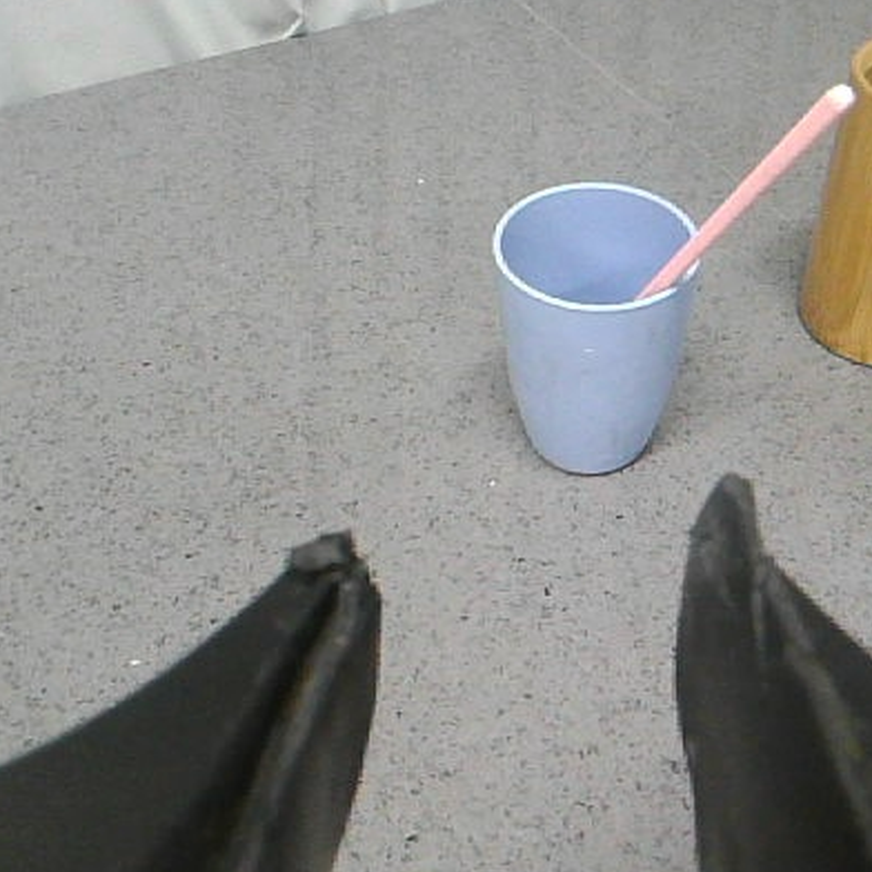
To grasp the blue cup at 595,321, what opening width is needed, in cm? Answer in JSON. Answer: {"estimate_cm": 7.0}
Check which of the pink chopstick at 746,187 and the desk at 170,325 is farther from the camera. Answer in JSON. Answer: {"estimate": "desk"}
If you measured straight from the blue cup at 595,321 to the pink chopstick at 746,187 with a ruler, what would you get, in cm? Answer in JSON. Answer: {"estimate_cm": 7.4}
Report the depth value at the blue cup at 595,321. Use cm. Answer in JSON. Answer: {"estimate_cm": 38.4}
